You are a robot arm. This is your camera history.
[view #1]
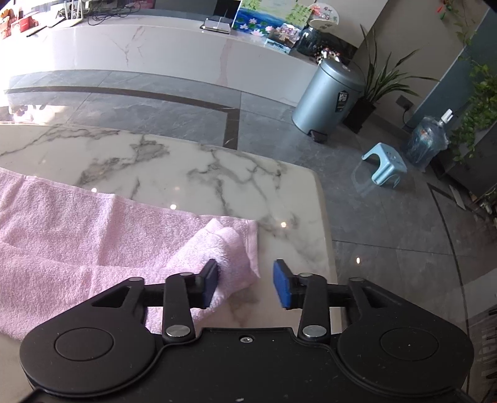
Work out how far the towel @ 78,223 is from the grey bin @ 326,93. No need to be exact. A straight line from the towel @ 78,223 to the grey bin @ 326,93 would be 96 cm long.
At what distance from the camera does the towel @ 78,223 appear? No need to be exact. The towel @ 78,223 appears at a camera distance of 22 cm.
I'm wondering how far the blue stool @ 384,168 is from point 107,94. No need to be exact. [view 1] The segment joining point 107,94 and the blue stool @ 384,168 has a length of 133 cm.
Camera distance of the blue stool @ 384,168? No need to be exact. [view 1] From the lens, the blue stool @ 384,168 is about 102 cm away.
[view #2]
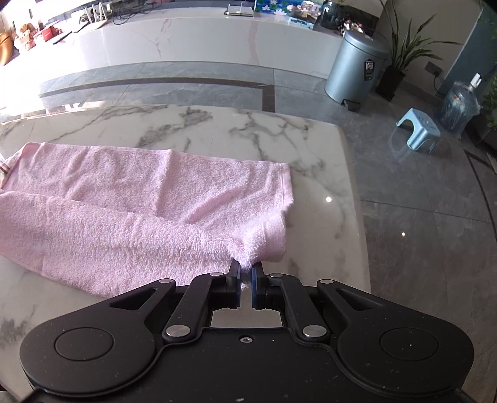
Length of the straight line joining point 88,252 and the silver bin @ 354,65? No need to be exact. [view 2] The 3D distance between point 88,252 and the silver bin @ 354,65 comes to 108 cm.
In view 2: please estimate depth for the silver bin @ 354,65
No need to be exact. The silver bin @ 354,65 sits 81 cm from the camera.
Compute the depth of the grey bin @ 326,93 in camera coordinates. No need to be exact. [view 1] The camera's distance to the grey bin @ 326,93 comes out to 87 cm.
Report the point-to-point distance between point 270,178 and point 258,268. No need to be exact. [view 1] The actual distance between point 270,178 and point 258,268 is close to 13 cm.
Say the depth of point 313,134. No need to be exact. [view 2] In camera coordinates, point 313,134 has a depth of 37 cm.
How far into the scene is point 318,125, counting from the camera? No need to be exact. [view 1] Relative to the camera, point 318,125 sits at a depth of 102 cm.
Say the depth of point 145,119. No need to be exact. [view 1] The distance from the camera to point 145,119 is 84 cm.
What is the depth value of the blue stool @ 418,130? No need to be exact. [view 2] Seen from the camera, the blue stool @ 418,130 lies at a depth of 90 cm.
